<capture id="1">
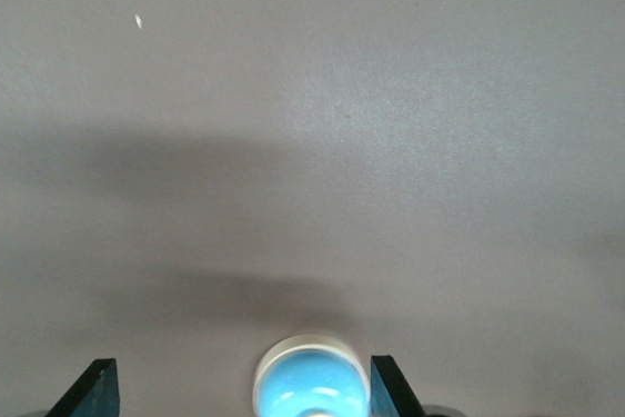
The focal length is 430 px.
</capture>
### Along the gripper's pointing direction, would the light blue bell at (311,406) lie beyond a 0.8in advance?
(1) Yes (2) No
1

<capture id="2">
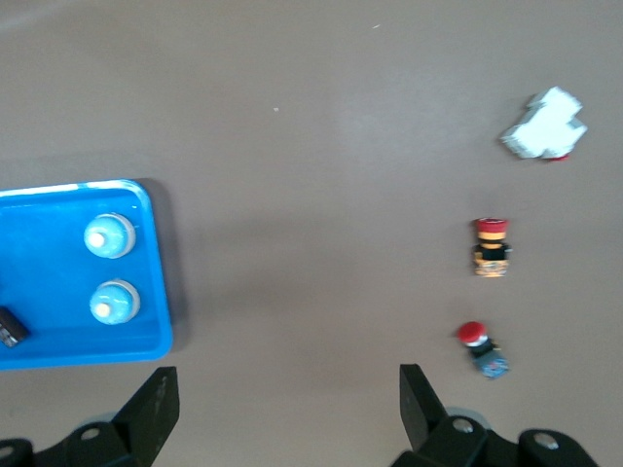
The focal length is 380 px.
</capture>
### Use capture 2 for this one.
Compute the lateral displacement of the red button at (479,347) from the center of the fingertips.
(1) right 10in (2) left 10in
1

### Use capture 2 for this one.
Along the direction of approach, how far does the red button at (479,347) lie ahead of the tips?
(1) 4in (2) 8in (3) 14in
3

